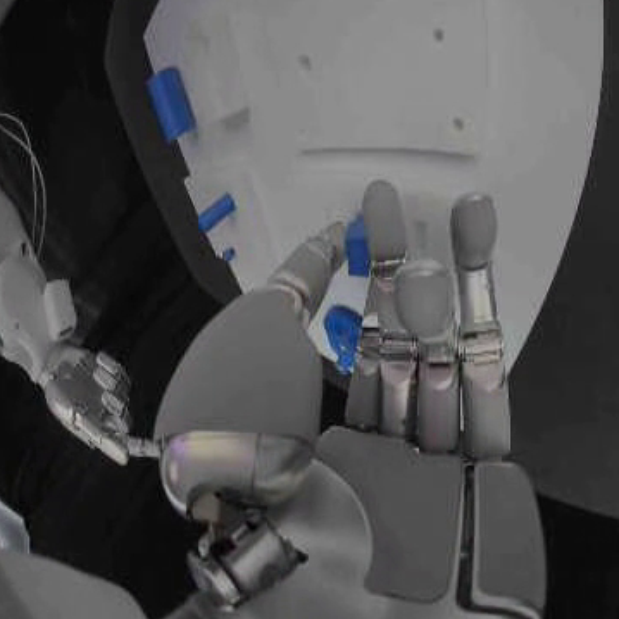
farther of the spot at [349, 343] and the spot at [197, 256]:
The spot at [197, 256]
the spot at [147, 123] distance from lens:
305 mm
true distance the spot at [349, 343] to the spot at [197, 256]:
371 mm
camera-to-spot at [480, 128] distance:
69 mm
closest between the spot at [223, 202] and the spot at [156, 135]:
The spot at [223, 202]
